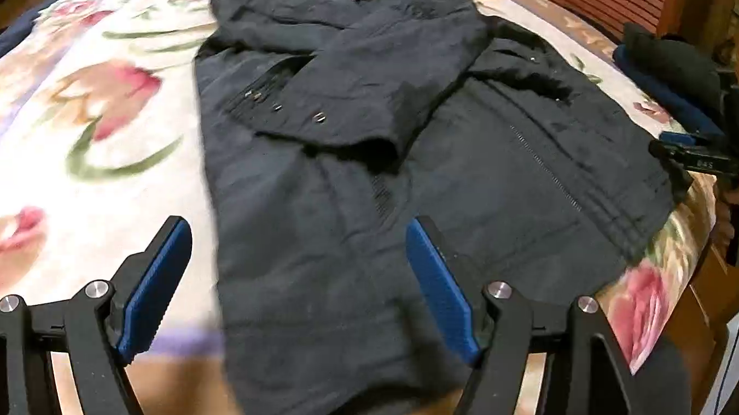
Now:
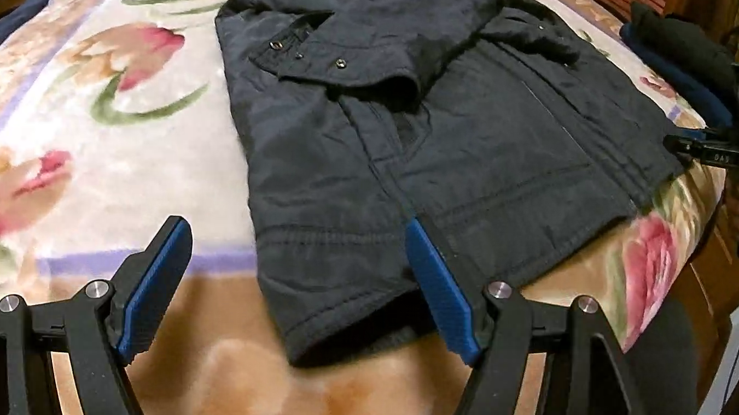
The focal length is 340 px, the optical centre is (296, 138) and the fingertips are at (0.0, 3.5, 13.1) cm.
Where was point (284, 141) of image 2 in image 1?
[254, 213]
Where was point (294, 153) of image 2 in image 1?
[264, 227]
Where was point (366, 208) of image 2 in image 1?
[336, 295]
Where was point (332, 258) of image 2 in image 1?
[296, 355]
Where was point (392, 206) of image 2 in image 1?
[364, 289]
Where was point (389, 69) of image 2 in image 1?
[367, 128]
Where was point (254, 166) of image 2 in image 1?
[222, 245]
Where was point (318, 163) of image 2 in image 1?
[289, 239]
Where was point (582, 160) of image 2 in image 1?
[570, 218]
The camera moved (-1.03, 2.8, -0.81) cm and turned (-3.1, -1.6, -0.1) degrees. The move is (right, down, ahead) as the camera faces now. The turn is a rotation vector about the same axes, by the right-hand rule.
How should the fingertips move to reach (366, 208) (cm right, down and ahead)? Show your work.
Same point in image 1: (336, 295)
Lens distortion: too large to triangulate
Depth by eye ≈ 14.4 cm
Right of the camera ≈ 3.1 cm
Down from the camera ≈ 3.1 cm
Offset = (right, down, depth) − fingertips = (3.1, 3.1, 14.4) − (0.0, 3.5, 13.1) = (3.1, -0.4, 1.3) cm
Would closing now pinch that exact spot? maybe
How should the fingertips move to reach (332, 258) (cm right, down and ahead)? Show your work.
Same point in image 1: (296, 355)
Lens distortion: too large to triangulate
Depth by eye ≈ 12.2 cm
Right of the camera ≈ 1.4 cm
Down from the camera ≈ 4.6 cm
Offset = (right, down, depth) − fingertips = (1.4, 4.6, 12.2) − (0.0, 3.5, 13.1) = (1.4, 1.1, -0.9) cm
Would closing now pinch that exact spot? yes
